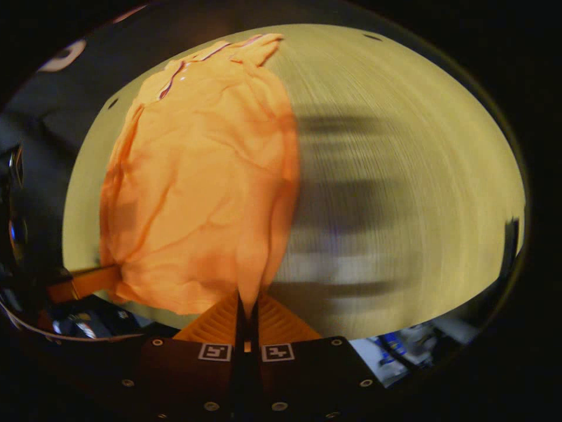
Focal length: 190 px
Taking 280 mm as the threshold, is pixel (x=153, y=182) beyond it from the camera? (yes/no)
no

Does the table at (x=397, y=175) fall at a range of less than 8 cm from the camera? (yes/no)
no

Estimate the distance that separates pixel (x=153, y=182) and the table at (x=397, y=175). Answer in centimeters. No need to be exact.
23 cm

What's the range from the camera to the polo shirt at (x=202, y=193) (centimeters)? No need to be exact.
15 cm

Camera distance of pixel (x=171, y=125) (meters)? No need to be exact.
0.19 m

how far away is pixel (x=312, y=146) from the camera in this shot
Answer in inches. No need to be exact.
6 in

